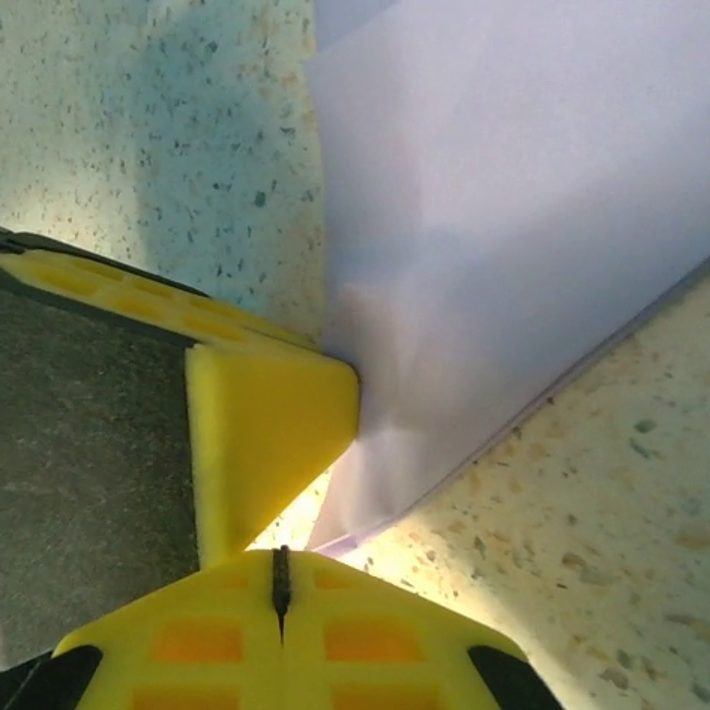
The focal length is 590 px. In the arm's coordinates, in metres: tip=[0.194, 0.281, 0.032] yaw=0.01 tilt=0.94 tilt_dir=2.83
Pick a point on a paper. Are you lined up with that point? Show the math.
Paper: pixel (538, 161)
Where the gripper would land if lowered straight down: (392, 537)
Error right in the image ~ 0.025 m
Error up in the image ~ 0.064 m
Image right, in the arm's axes = (cos(yaw), sin(yaw)) = (cos(0.01), sin(0.01)) = (1.000, 0.010)
Image up, in the arm's axes = (-sin(yaw), cos(yaw)) = (-0.010, 1.000)
Move = error right * image right + error up * image up = 0.025 * (1.000, 0.010) + 0.064 * (-0.010, 1.000) = (0.024, 0.064) m
New position = tip + move = (0.194, 0.281) + (0.024, 0.064) = (0.218, 0.345) m
Distance to move = sqrt(0.024**2 + 0.064**2) = 0.068 m
Lined up (within 0.02 m)? 0.068 >= 0.02, so no
